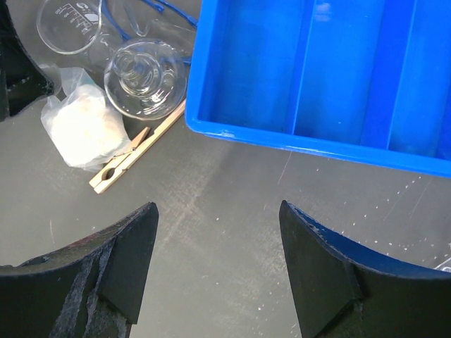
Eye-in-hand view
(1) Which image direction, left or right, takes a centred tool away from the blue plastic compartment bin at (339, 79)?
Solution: left
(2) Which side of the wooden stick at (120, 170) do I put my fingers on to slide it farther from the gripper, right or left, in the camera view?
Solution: right
